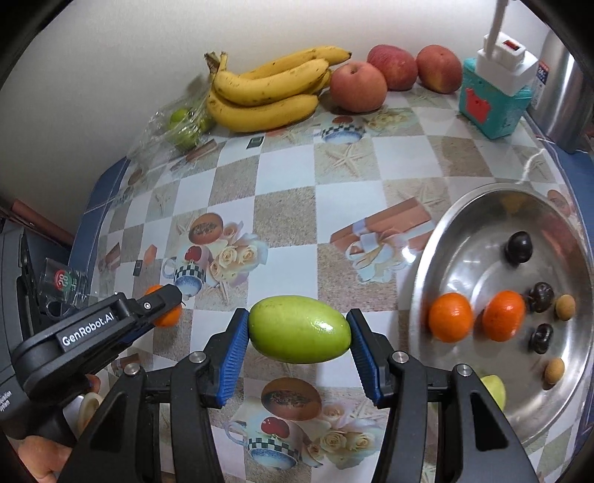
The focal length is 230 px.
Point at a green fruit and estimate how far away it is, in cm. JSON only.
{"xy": [299, 329], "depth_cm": 10.1}
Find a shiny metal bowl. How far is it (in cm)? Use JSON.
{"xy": [438, 238], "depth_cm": 14.1}
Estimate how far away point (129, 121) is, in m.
0.365
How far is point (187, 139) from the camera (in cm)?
29.5
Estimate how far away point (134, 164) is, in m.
0.397
